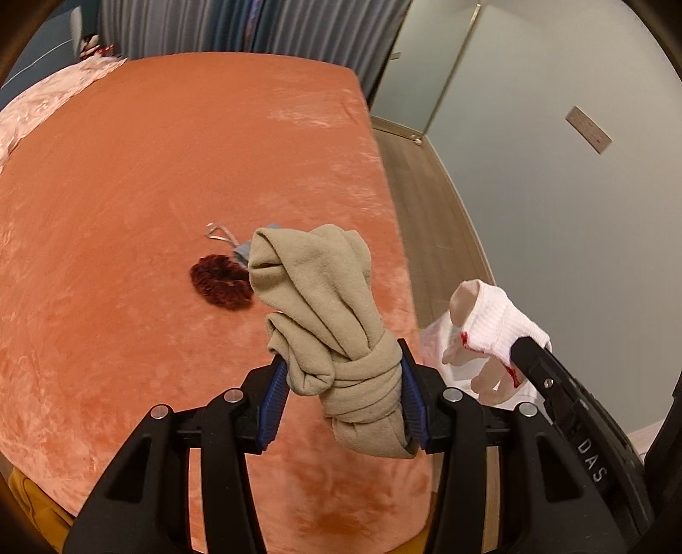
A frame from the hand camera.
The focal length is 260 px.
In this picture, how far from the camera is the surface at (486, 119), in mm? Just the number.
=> 1165
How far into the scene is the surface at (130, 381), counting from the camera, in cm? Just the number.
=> 21.9
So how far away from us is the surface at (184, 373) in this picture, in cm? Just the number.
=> 25.1
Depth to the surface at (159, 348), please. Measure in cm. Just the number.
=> 25.5
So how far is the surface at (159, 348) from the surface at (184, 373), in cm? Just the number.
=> 4.7
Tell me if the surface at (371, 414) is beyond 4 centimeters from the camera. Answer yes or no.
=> Yes.
